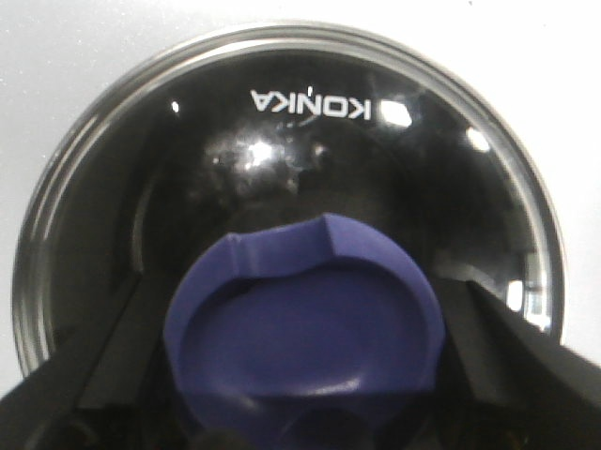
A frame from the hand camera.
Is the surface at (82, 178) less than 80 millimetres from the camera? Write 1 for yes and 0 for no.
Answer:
0
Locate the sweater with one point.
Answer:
sweater not visible
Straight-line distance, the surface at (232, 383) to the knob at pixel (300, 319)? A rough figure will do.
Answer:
18 millimetres
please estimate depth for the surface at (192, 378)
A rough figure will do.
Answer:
88 millimetres
